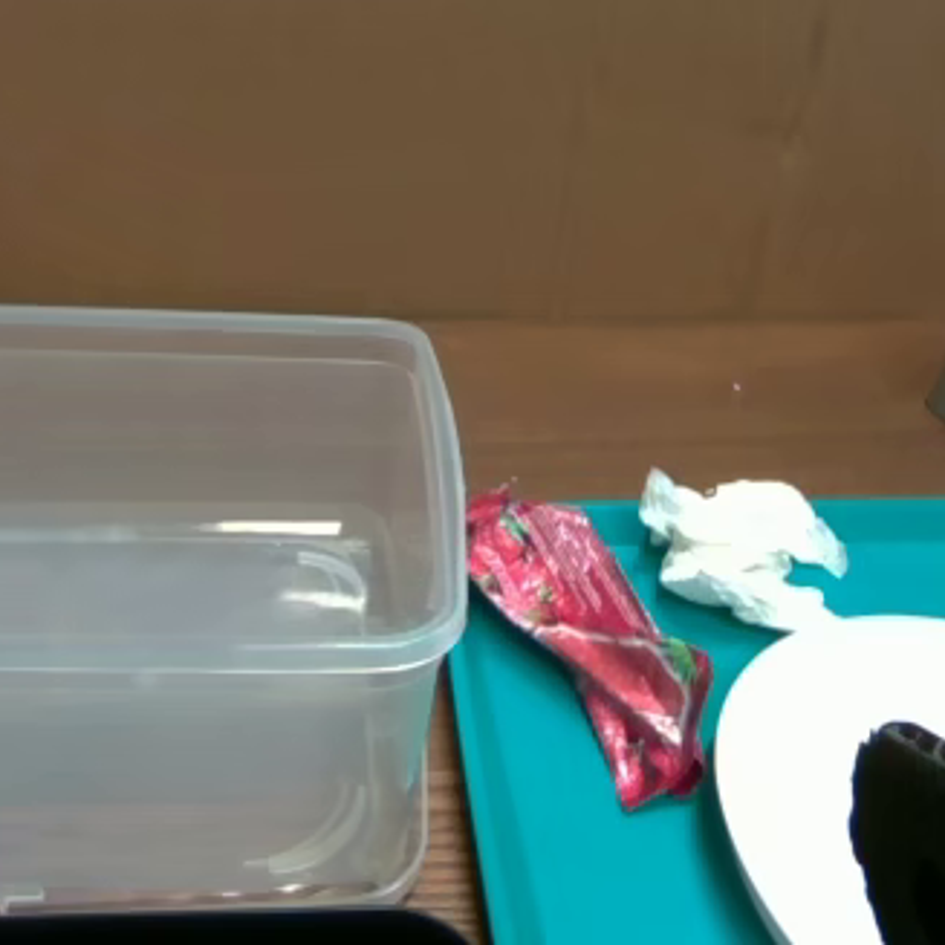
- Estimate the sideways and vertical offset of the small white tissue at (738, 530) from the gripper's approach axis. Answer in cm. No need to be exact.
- In the gripper frame, pointing the fingers straight at the small white tissue at (738, 530) calls for a shift of 13 centimetres to the right and 13 centimetres down.
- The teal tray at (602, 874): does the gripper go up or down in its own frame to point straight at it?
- For pointing at the teal tray at (602, 874), the required vertical shift in the end effector's frame is down.
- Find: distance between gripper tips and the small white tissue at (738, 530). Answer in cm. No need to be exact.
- Roughly 31 centimetres.
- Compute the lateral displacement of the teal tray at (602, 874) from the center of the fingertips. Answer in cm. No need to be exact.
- 6 centimetres to the right to line up with the teal tray at (602, 874).
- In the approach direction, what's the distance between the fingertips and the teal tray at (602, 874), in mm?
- I'd say 118 millimetres.
